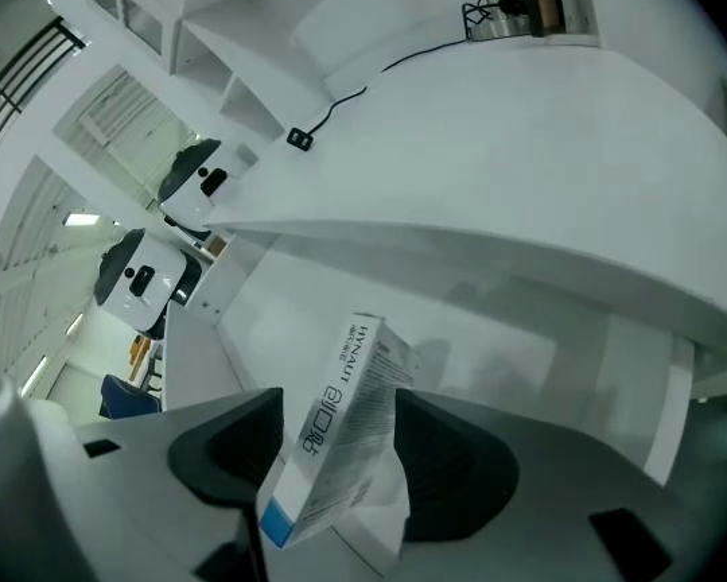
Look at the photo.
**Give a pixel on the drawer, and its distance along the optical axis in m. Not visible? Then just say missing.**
x=501, y=340, 0.134 m

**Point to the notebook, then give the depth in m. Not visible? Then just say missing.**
missing

